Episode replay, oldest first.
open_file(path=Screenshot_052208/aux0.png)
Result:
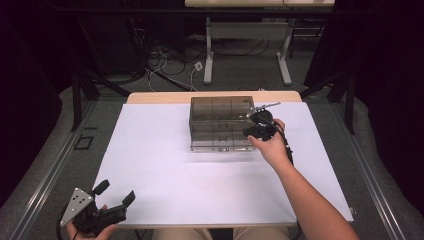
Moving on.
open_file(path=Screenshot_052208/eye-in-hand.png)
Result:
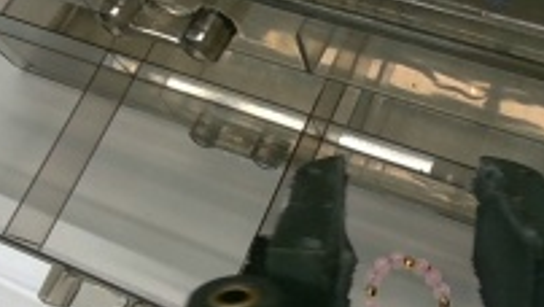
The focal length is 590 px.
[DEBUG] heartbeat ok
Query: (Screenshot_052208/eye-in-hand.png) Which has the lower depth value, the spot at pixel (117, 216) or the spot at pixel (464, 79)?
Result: spot at pixel (464, 79)
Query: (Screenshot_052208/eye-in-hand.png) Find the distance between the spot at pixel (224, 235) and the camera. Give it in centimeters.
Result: 21.9
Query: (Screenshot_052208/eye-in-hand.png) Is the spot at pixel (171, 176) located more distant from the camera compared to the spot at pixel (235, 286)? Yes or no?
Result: Yes
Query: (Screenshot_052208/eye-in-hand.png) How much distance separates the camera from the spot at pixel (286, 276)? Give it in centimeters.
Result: 7.5
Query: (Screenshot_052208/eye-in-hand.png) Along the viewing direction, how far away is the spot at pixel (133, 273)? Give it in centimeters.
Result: 22.1
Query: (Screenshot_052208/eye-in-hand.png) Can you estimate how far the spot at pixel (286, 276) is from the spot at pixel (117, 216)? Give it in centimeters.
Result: 16.9
